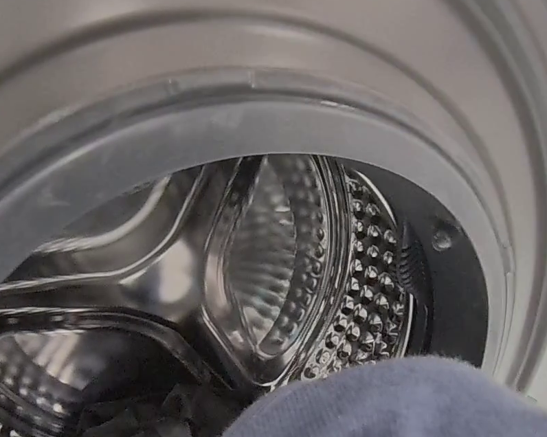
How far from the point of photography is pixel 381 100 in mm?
117

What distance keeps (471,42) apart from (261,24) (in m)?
0.089

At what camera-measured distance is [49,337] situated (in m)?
0.348

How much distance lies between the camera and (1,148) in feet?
0.243

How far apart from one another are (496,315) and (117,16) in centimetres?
21.4

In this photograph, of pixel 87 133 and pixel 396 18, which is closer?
pixel 87 133

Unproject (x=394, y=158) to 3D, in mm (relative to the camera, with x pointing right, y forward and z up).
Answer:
(40, 119, 21)

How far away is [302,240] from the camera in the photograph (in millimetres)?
481

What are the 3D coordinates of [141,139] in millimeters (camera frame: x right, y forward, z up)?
(-32, 86, 20)

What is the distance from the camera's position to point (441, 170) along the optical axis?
0.433 feet

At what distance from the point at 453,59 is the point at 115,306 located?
0.373 metres

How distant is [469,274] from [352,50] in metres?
0.123

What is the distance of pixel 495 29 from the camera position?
13.3 cm

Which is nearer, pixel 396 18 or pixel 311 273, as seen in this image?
pixel 396 18

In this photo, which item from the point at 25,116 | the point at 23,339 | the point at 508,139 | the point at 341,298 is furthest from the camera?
the point at 341,298

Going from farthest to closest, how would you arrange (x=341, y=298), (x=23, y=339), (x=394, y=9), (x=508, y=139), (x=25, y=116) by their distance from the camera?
1. (x=341, y=298)
2. (x=23, y=339)
3. (x=508, y=139)
4. (x=394, y=9)
5. (x=25, y=116)

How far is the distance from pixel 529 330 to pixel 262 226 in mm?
312

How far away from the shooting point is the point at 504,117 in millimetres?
150

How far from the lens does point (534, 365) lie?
0.227 metres

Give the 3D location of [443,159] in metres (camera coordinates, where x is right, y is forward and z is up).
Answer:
(0.065, 0.132, 0.025)

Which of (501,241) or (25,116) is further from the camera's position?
(501,241)

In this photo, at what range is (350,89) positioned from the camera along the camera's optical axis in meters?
0.111

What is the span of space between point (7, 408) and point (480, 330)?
1.582ft
